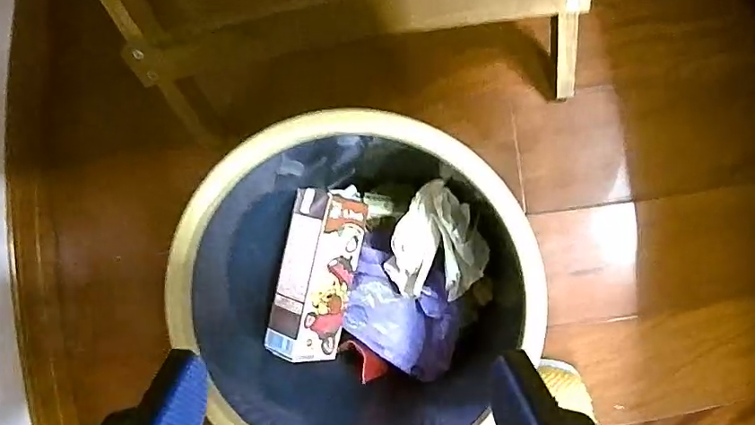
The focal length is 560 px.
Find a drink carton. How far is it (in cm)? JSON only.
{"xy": [316, 287], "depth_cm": 44.4}
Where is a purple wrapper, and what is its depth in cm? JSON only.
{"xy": [395, 317], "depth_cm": 47.4}
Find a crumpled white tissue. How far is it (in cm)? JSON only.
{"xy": [437, 238], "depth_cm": 42.7}
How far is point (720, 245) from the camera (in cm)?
51.0
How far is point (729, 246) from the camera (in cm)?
50.7
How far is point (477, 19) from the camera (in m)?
0.445
